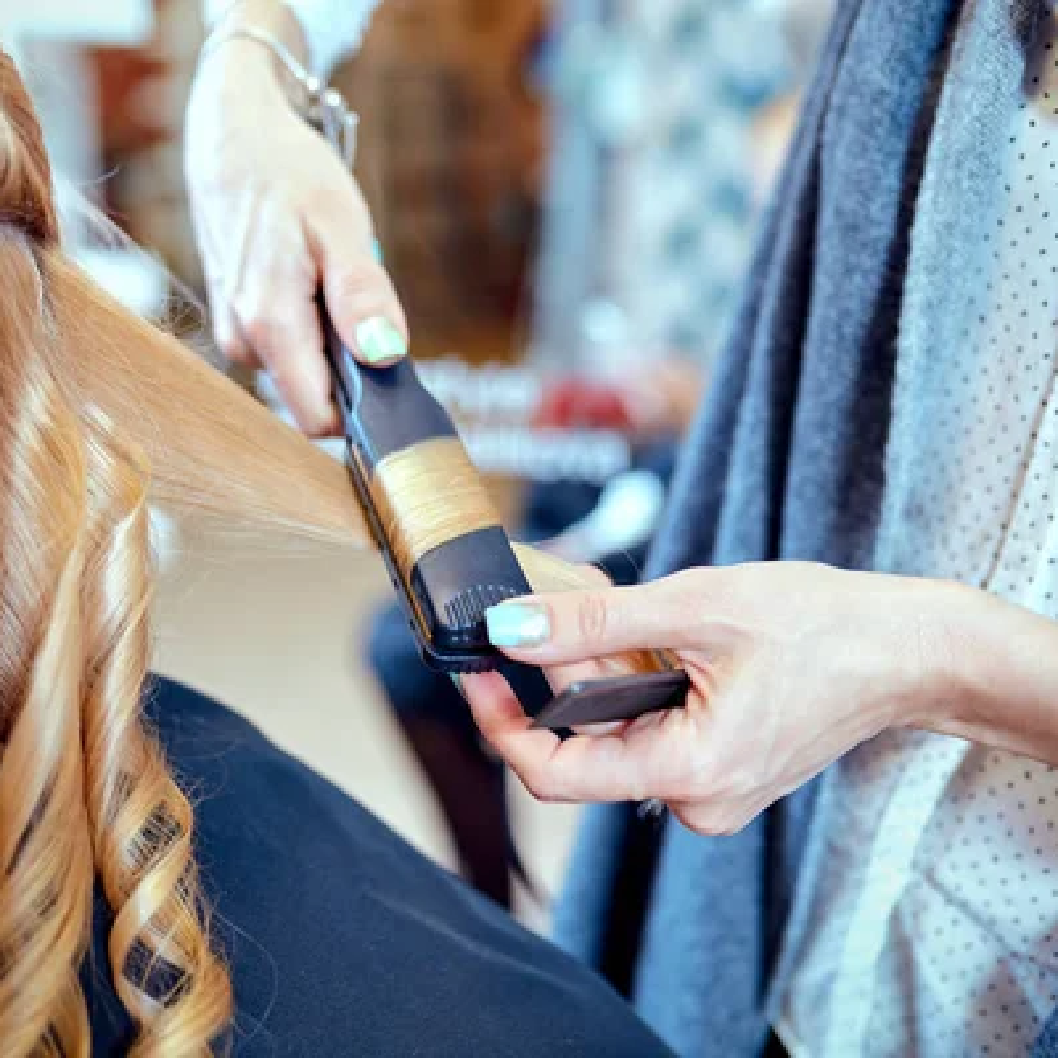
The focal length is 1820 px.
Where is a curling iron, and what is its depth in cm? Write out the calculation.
Pixel: (437, 488)
Edge pixels: (220, 33), (554, 726)
Apparent size = √((554 − 220)² + (726 − 33)²) = 769 px
Physical size ≈ 26.2 cm
Distance = focal length × physical size / apparent size = 1820 × 26.2 / 769 = 62.0 cm
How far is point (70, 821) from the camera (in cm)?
56.5
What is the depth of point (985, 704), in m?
0.593
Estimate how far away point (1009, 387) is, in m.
0.675
